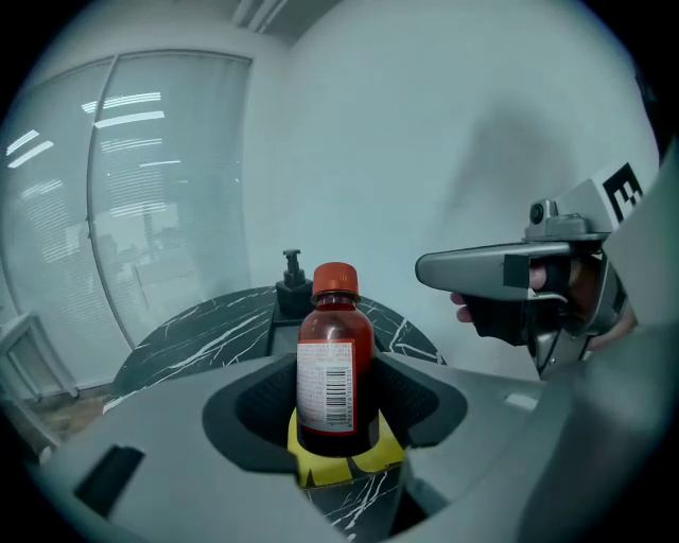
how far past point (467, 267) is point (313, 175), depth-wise 63.5 centimeters
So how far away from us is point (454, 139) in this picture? 32.1 centimeters
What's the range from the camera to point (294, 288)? 31.5 centimeters
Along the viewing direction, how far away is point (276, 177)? 93.6 centimeters
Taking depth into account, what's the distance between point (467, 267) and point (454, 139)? 50.8 centimeters
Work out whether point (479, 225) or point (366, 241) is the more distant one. point (366, 241)
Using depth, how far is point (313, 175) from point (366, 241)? 44.3 centimeters
